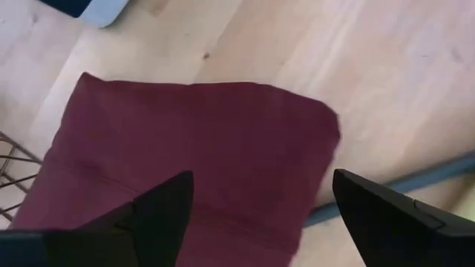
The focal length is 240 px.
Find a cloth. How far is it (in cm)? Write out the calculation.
Pixel: (243, 133)
Opposite edges: (55, 136), (314, 196)
Size in the image = √((314 − 55)² + (196 − 136)²) = 266 px
Physical size ≈ 17.3 cm
Depth = focal length × physical size ÷ size in the image = 240 × 17.3 ÷ 266 = 15.6 cm
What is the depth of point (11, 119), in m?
0.177
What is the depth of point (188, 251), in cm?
14.7
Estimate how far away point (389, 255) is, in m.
0.072
